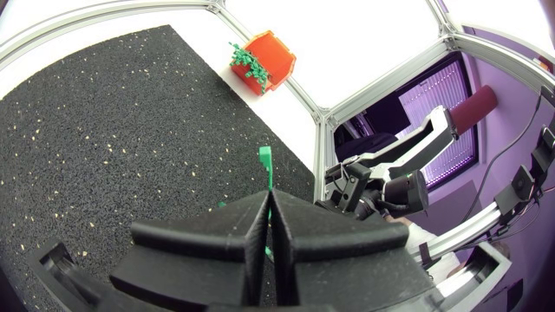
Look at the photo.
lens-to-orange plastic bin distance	0.636 meters
